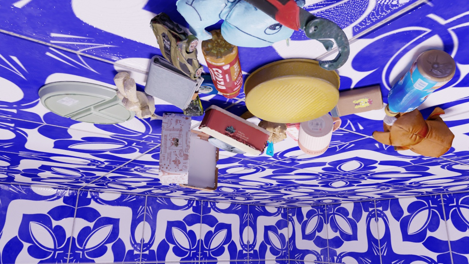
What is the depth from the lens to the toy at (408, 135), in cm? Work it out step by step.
Edge pixels: (373, 138), (450, 131)
Real span across the view ≈ 19.1 cm
Span in the image = √((450 - 373)² + (138 - 131)²) = 77 px
Focal length ≈ 340 px
Depth = focal length × real span / span in the image = 340 × 19.1 / 77 = 84.3 cm
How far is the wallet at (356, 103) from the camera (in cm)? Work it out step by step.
Edge pixels: (330, 111), (382, 101)
Real span across the view ≈ 12.1 cm
Span in the image = √((382 - 330)² + (111 - 101)²) = 53 px
Depth = focal length × real span / span in the image = 340 × 12.1 / 53 = 77.6 cm
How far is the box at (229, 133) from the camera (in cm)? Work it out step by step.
Edge pixels: (204, 116), (266, 146)
Real span across the view ≈ 17.5 cm
Span in the image = √((266 - 204)² + (146 - 116)²) = 69 px
Depth = focal length × real span / span in the image = 340 × 17.5 / 69 = 86.2 cm
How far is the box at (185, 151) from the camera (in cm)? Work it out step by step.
Edge pixels: (185, 115), (186, 187)
Real span across the view ≈ 20.8 cm
Span in the image = √((186 - 185)² + (187 - 115)²) = 72 px
Depth = focal length × real span / span in the image = 340 × 20.8 / 72 = 98.2 cm
